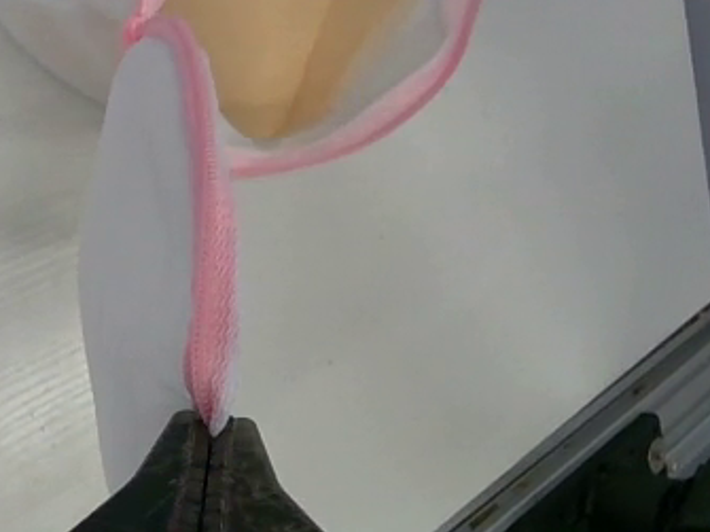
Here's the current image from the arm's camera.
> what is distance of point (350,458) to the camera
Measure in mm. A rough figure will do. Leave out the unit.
482
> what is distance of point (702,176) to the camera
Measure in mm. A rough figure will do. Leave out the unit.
779
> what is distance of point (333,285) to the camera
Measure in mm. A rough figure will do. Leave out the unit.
471
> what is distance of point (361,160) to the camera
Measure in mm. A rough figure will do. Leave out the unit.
486
